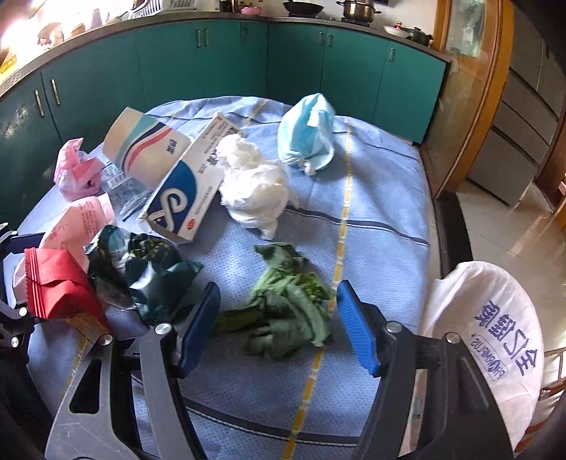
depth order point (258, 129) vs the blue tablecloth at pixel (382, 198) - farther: Point (258, 129)
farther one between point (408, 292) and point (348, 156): Point (348, 156)
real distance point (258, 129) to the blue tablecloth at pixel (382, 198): 0.19 m
